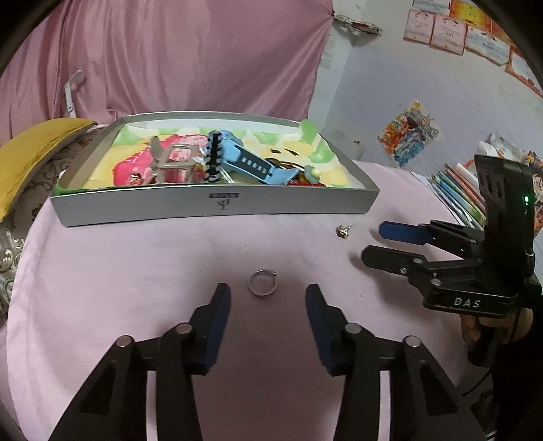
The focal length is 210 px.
The range from the camera to the surface at 361,229 is 21.8 cm.
The surface at 392,234 sits 18.8 cm from the camera.
The scene depth at the surface at 93,290 is 10.3 cm.
The camera is separated from the surface at 194,369 by 6.2 cm.
distance from the surface at 194,369 to the surface at 432,278 is roughly 14.3 cm
